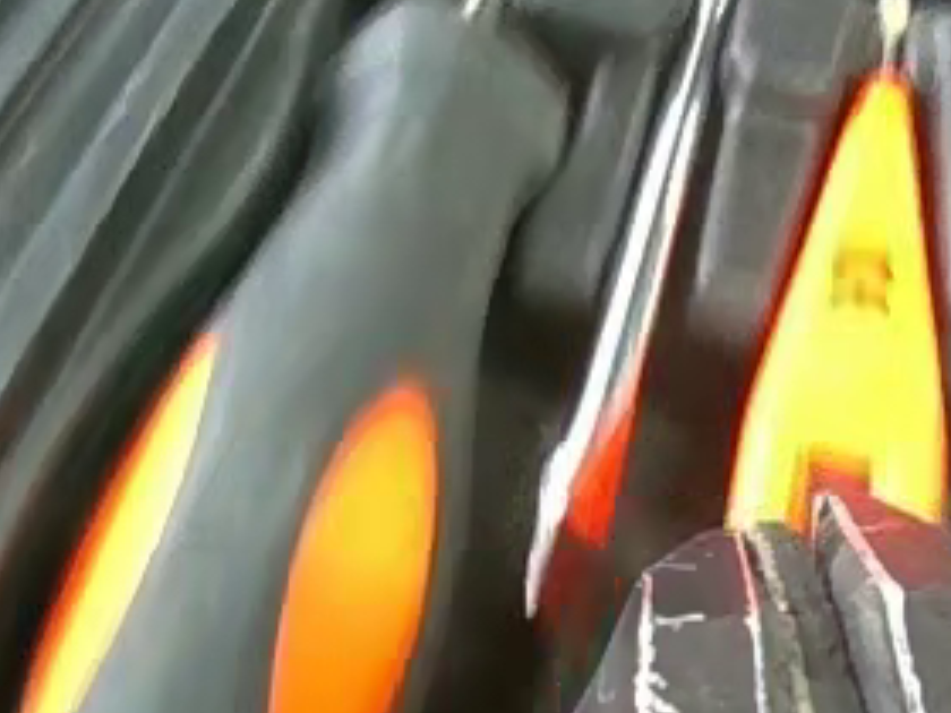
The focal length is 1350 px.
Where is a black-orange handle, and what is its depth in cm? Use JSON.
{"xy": [236, 656], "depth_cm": 8.3}
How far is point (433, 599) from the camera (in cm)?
9.7
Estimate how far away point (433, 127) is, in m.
0.115
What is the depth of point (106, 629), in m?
0.085
